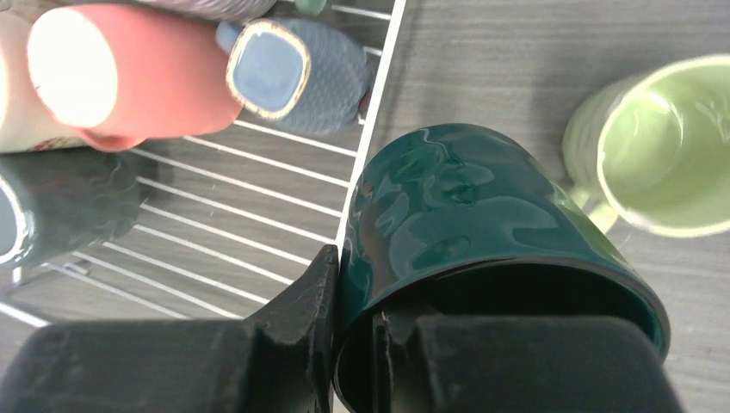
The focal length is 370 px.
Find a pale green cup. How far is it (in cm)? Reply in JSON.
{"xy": [647, 133], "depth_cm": 25.8}
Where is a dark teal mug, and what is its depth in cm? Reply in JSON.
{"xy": [470, 236], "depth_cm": 9.2}
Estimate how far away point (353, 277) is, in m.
0.10
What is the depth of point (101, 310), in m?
0.43
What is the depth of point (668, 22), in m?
0.24
